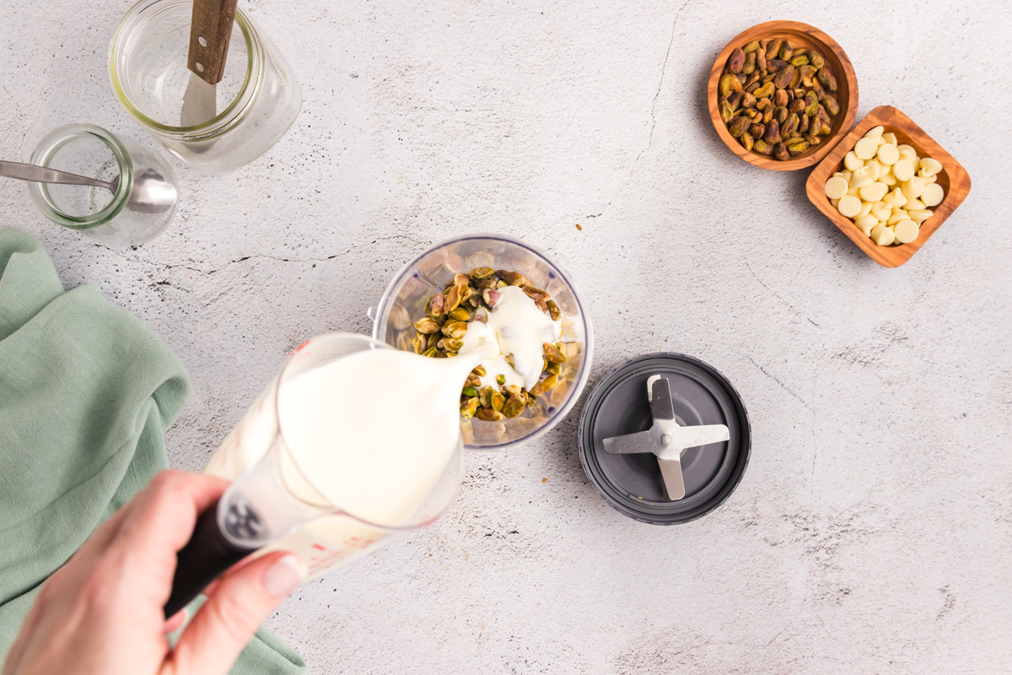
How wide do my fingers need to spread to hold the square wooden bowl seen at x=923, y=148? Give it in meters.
0.090
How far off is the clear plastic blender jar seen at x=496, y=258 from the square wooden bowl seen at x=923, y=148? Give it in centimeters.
25.9
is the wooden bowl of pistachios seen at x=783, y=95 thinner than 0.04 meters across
No.
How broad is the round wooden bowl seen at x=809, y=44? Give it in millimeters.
86
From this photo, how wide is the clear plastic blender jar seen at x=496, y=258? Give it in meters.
0.112
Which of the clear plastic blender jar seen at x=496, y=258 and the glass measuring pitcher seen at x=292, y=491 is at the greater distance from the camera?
clear plastic blender jar
